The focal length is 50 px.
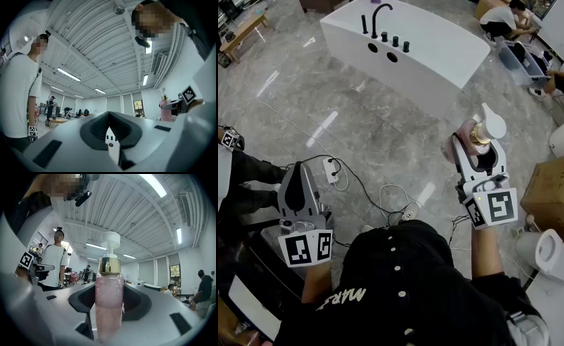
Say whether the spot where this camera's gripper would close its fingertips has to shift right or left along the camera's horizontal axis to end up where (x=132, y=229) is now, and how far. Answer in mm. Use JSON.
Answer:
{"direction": "right", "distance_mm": 917}

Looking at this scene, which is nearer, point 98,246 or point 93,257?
point 98,246

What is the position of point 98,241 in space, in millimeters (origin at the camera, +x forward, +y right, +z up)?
(2790, -607, 1020)

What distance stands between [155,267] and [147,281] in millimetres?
1288

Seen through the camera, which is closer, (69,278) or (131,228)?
(131,228)

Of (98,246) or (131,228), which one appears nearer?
(131,228)

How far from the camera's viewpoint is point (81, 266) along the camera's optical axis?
6.158 meters

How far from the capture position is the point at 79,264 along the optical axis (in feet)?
19.955

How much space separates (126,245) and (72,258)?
6.579 meters

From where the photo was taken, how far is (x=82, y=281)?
14.850 ft

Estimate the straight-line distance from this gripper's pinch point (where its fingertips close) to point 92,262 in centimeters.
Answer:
699.3

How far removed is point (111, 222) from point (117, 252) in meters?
2.480

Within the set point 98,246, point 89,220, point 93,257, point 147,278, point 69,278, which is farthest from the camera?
point 93,257

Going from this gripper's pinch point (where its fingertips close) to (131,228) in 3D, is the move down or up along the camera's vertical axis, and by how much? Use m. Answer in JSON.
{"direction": "up", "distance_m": 1.194}

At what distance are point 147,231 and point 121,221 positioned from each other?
1.111 metres

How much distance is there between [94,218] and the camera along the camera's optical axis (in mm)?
1479

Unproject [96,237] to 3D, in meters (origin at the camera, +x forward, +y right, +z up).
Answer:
(2.520, -0.681, 1.095)

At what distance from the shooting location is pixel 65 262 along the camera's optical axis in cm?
75.2

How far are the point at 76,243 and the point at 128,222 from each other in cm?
339.3

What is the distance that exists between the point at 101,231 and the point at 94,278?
5.714 meters

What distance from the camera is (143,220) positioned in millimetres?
1239

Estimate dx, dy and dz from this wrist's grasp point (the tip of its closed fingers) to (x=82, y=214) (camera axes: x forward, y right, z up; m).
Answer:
(1.173, -0.903, 1.576)

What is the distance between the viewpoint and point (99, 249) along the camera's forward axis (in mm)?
3777

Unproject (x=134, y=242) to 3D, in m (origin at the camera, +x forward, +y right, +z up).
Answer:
(2.409, 1.328, 0.854)

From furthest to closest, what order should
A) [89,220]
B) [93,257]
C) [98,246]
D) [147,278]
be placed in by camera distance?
1. [93,257]
2. [147,278]
3. [98,246]
4. [89,220]

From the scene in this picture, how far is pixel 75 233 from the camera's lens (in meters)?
2.248

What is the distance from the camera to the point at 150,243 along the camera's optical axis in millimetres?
2206
